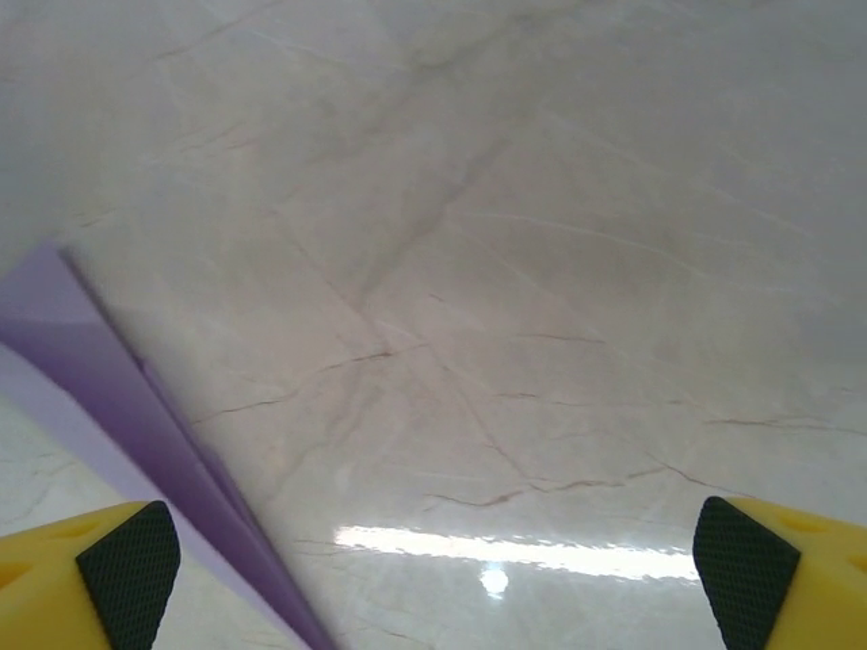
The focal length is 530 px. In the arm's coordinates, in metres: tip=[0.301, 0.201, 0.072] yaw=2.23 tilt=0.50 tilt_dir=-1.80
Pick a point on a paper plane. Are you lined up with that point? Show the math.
Paper plane: at (122, 405)
Going straight down, the gripper lands at: (505, 433)
Gap right in the image ≈ -0.146 m
Gap up in the image ≈ -0.001 m
Image right, in the arm's axes = (cos(yaw), sin(yaw)) = (cos(2.23), sin(2.23)) = (-0.612, 0.790)
Image up, in the arm's axes = (-sin(yaw), cos(yaw)) = (-0.790, -0.612)
Move = gap right · image right + gap up · image up = -0.146 · (-0.612, 0.790) + (-0.001) · (-0.790, -0.612) = (0.090, -0.115) m
New position = tip + move = (0.301, 0.201) + (0.090, -0.115) = (0.391, 0.086) m
Length of the move = √(0.090² + (-0.115)²) = 0.146 m
Lined up (within 0.02 m)? 0.146 ≥ 0.02, so no
